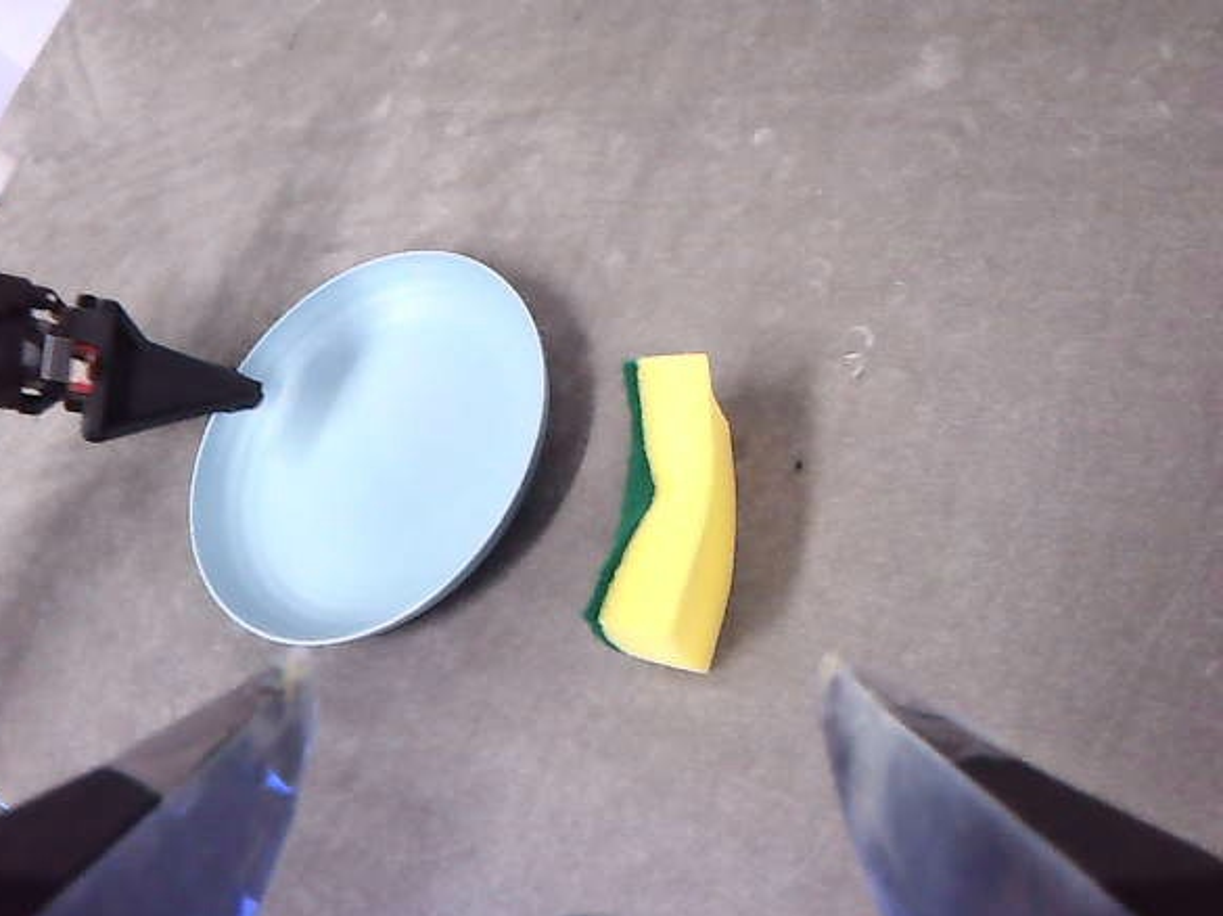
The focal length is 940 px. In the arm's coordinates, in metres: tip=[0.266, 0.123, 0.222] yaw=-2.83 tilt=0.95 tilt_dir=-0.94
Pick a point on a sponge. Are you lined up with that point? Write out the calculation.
Sponge: pixel (663, 590)
Spot straight below the gripper: (832, 879)
Offset right in the picture ~ -0.031 m
Offset up in the picture ~ 0.078 m
Picture right, in the arm's axes = (cos(yaw), sin(yaw)) = (cos(-2.83), sin(-2.83)) = (-0.952, -0.307)
Picture up, in the arm's axes = (-sin(yaw), cos(yaw)) = (0.307, -0.952)
Move = offset right * picture right + offset up * picture up = -0.031 * (-0.952, -0.307) + 0.078 * (0.307, -0.952) = (0.053, -0.065) m
New position = tip + move = (0.266, 0.123) + (0.053, -0.065) = (0.319, 0.058) m
Distance to move = sqrt(0.053**2 + (-0.065)**2) = 0.084 m
Lined up (within 0.02 m)? 0.084 >= 0.02, so no
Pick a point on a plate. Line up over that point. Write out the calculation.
Plate: pixel (352, 496)
Spot straight below the gripper: (832, 879)
Offset right in the picture ~ -0.204 m
Offset up in the picture ~ 0.180 m
Picture right, in the arm's axes = (cos(yaw), sin(yaw)) = (cos(-2.83), sin(-2.83)) = (-0.952, -0.307)
Picture up, in the arm's axes = (-sin(yaw), cos(yaw)) = (0.307, -0.952)
Move = offset right * picture right + offset up * picture up = -0.204 * (-0.952, -0.307) + 0.180 * (0.307, -0.952) = (0.249, -0.109) m
New position = tip + move = (0.266, 0.123) + (0.249, -0.109) = (0.515, 0.014) m
Distance to move = sqrt(0.249**2 + (-0.109)**2) = 0.272 m
Lined up already (within 0.02 m)? 0.272 >= 0.02, so no
